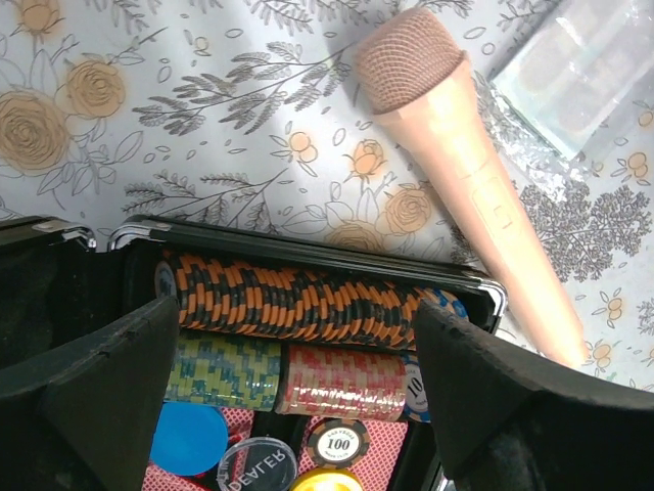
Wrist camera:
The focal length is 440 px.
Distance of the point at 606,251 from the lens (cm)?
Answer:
29.0 centimetres
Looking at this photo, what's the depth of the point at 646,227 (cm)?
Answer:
28.9 centimetres
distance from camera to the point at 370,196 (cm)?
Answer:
25.1 centimetres
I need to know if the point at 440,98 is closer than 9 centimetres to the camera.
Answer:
No
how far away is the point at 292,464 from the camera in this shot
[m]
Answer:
0.276 metres
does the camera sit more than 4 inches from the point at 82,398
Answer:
No
